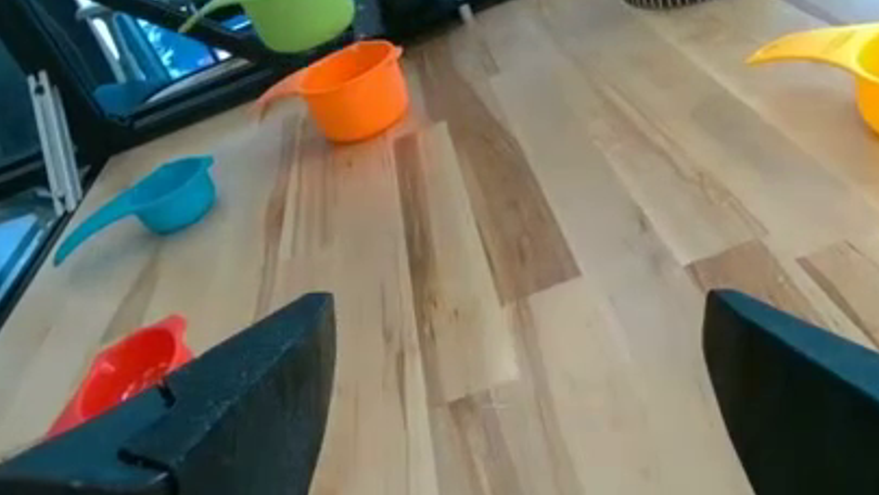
Estimate how much forward motion is left before the fingertips draw level with the orange cup at (352, 90). Give it in millimeters.
432 mm

distance left right from fingers to the orange cup at (352, 90)? Give it in millimeters.
92 mm to the left

